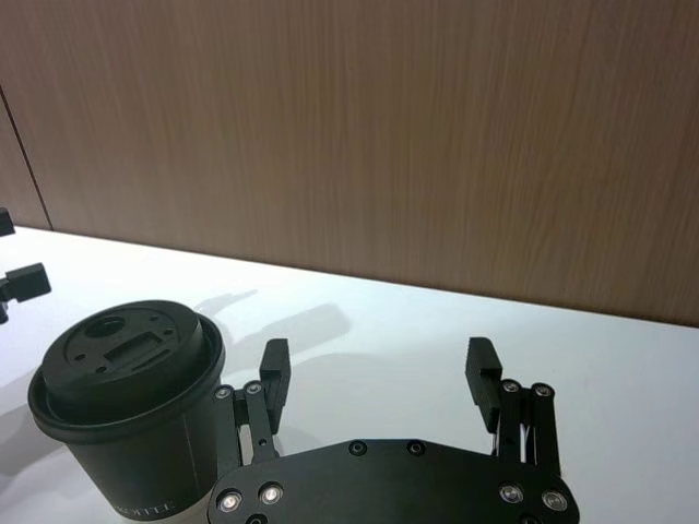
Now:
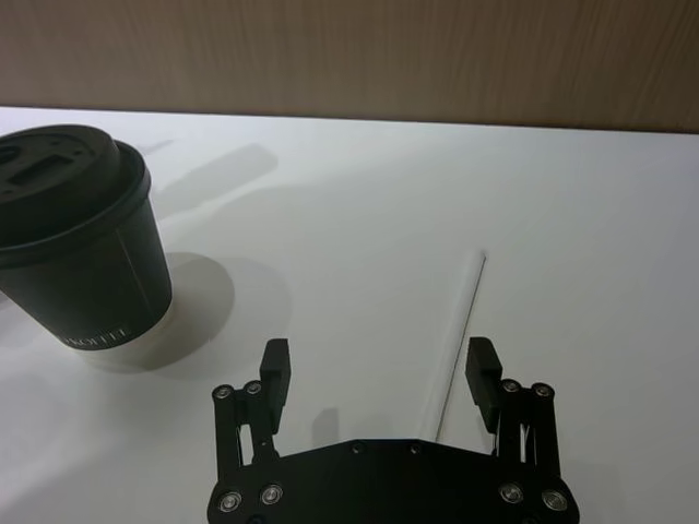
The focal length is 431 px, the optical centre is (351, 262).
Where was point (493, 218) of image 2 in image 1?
[571, 420]
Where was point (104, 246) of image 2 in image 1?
[168, 429]
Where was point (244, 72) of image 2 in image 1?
[331, 237]
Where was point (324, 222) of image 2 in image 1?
[388, 399]
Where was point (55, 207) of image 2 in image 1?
[135, 391]
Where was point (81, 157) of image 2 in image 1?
[169, 338]
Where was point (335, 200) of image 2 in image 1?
[402, 375]
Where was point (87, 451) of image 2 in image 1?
out of view
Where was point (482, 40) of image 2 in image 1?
[561, 230]
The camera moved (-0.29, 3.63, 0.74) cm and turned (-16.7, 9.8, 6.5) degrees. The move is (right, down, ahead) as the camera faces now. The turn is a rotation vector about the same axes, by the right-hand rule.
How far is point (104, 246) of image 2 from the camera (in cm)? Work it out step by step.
Match in image 1: (168, 429)
Lens distortion: small
Without the rotation = (168, 429) rotated by (16.7, -9.8, -6.5) degrees = (105, 327)
Shift in y = 327 - 246 = 81 px
Pixels from centre = 327 - 262 = 65 px
Depth = (focal length · move down - pixels from centre · move ahead) / shift = (431 · 3.63 - 65 · 0.74) / 81 = (1564.53 - 48.1) / 81 = 1516.43 / 81 = 18.7 cm
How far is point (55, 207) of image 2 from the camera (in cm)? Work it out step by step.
Match in image 1: (135, 391)
Lens distortion: small
Without the rotation = (135, 391) rotated by (16.7, -9.8, -6.5) degrees = (59, 297)
Shift in y = 297 - 207 = 90 px
Pixels from centre = 297 - 262 = 35 px
Depth = (focal length · move down - pixels from centre · move ahead) / shift = (431 · 3.63 - 35 · 0.74) / 90 = (1564.53 - 25.9) / 90 = 1538.63 / 90 = 17.1 cm
